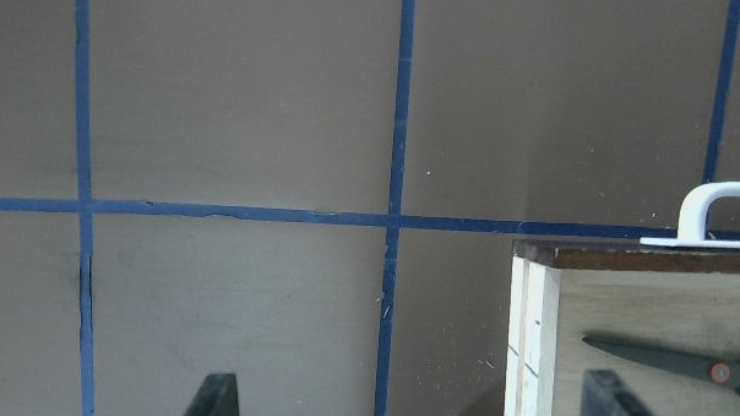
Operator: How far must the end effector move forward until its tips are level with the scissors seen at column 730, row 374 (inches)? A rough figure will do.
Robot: roughly 7 in
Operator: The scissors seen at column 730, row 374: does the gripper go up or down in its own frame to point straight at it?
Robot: down
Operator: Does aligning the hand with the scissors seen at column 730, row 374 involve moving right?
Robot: yes
